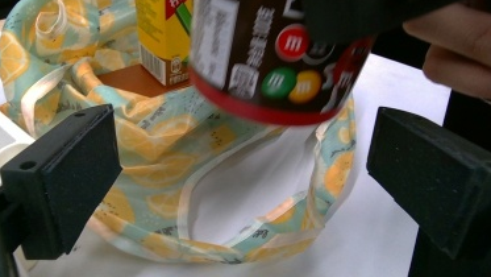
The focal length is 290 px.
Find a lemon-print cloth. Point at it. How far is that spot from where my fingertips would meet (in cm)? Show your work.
Where the fingertips would meet: pixel (249, 137), depth ~ 11.4 cm
Lemon-print cloth: pixel (69, 41), depth ~ 19.1 cm
Forward = object depth - fingertip depth = 19.1 - 11.4 = 7.7 cm
Right of the fingertips ~ -11.5 cm
Down from the fingertips ~ -6.0 cm
Distance = sqrt(forward**2 + right**2 + down**2) = sqrt(7.7**2 + (-11.5)**2 + (-6.0)**2) = 15.1 cm
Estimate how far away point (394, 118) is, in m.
0.08
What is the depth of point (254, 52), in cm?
8.0
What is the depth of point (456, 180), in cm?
6.5
